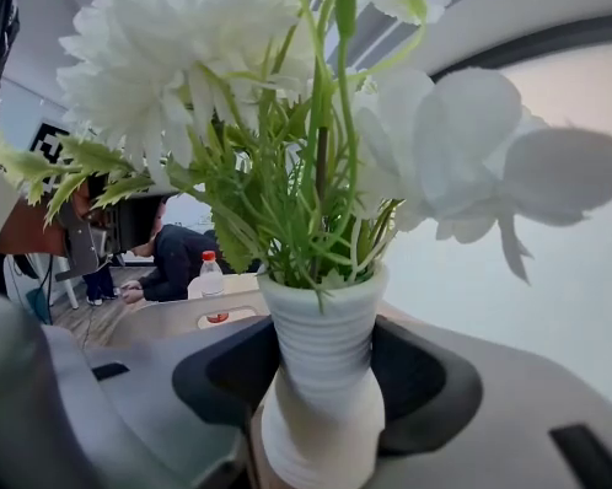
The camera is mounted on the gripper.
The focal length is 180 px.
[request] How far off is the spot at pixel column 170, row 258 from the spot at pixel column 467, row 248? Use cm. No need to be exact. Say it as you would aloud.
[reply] One hundred forty-one centimetres.
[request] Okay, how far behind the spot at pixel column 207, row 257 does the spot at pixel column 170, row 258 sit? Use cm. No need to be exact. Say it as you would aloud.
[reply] Forty-two centimetres.
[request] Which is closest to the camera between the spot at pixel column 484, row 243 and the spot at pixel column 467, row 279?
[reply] The spot at pixel column 484, row 243.
